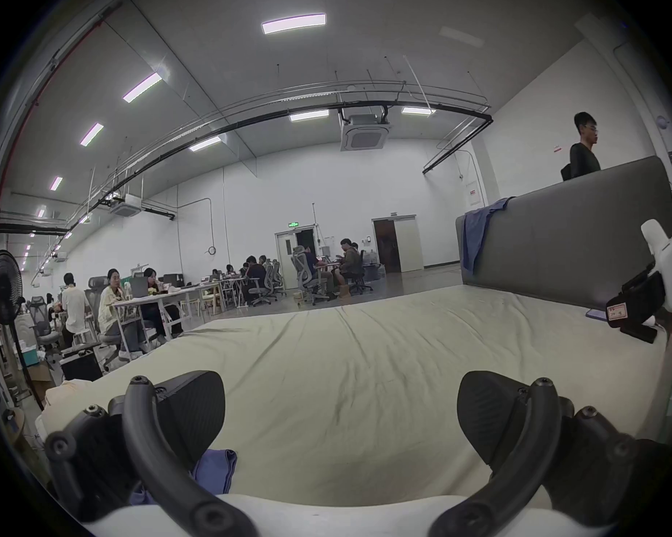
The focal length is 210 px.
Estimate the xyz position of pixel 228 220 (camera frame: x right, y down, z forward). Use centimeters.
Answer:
(-412.9, -186.3, 714.8)

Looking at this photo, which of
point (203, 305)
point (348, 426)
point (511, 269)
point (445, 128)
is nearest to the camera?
point (348, 426)

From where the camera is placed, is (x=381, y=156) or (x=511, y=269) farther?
(x=381, y=156)

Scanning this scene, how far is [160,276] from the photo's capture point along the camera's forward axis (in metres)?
7.08

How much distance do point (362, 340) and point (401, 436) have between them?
48.4 cm

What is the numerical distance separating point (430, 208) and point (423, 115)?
11.584 ft

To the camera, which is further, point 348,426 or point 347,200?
point 347,200

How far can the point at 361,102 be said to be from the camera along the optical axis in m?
3.13

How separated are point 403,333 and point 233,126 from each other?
457.0cm

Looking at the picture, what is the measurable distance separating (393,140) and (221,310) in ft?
27.64

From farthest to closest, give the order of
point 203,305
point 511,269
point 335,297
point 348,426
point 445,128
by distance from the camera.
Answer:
point 445,128 → point 335,297 → point 203,305 → point 511,269 → point 348,426

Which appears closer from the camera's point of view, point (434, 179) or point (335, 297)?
point (335, 297)

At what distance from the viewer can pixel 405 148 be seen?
713.9 cm

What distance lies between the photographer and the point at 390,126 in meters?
3.50

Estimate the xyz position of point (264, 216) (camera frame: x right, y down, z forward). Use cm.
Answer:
(-263.2, -190.1, 718.7)

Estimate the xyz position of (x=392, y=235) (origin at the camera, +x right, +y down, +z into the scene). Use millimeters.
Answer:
(2070, -1202, 7333)

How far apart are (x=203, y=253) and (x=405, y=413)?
8.74 metres

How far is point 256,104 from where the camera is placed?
3903mm

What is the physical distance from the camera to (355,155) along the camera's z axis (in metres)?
7.14

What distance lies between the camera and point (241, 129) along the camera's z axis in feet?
16.85

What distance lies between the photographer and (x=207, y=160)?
6.20 meters

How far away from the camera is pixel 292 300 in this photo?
197.22 inches

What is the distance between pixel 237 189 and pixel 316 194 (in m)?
3.12
